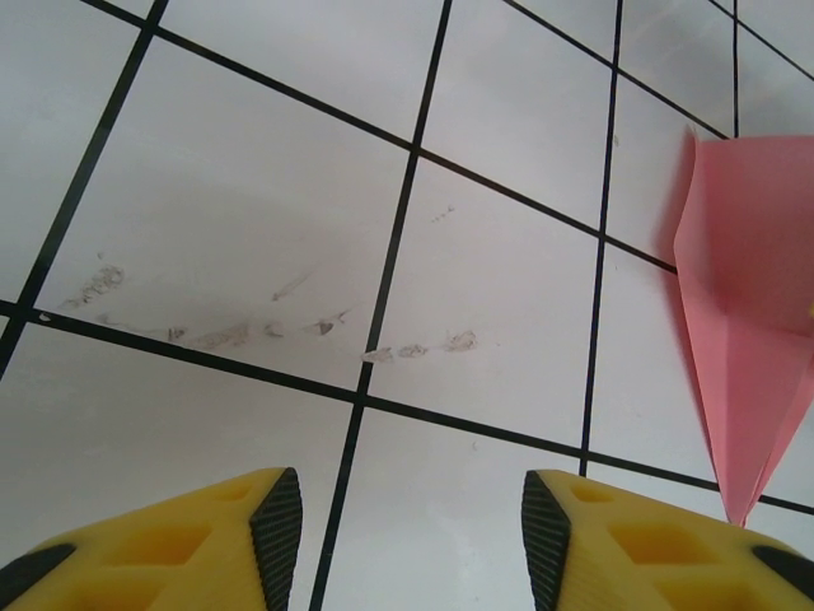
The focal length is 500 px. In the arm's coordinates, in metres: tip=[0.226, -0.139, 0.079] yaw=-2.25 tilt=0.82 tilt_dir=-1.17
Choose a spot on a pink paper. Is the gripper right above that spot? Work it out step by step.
Pink paper: at (744, 236)
Where the gripper would land: (305, 466)
Gap right in the picture ≈ 0.222 m
Gap up in the picture ≈ 0.110 m
Picture right, in the arm's axes = (cos(yaw), sin(yaw)) = (cos(-2.25), sin(-2.25)) = (-0.628, -0.778)
Picture up, in the arm's axes = (-sin(yaw), cos(yaw)) = (0.778, -0.628)
Move = gap right · picture right + gap up · picture up = 0.222 · (-0.628, -0.778) + 0.110 · (0.778, -0.628) = (-0.054, -0.242) m
Goal = tip + move = (0.226, -0.139) + (-0.054, -0.242) = (0.172, -0.381) m
Length of the move = √((-0.054)² + (-0.242)²) = 0.248 m
Lined up (within 0.02 m)? 0.248 ≥ 0.02, so no
